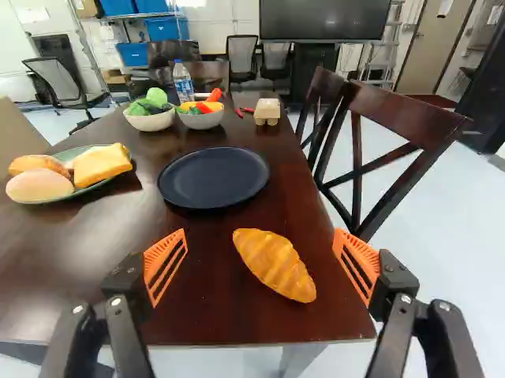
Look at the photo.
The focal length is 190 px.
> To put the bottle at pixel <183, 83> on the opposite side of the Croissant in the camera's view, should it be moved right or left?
right
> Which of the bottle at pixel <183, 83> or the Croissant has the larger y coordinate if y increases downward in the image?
the Croissant
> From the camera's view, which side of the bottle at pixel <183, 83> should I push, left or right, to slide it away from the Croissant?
right
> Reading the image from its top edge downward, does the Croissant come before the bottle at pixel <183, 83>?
no
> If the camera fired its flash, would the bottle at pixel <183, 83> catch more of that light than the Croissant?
no
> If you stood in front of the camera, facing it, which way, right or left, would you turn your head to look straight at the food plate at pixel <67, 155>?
right
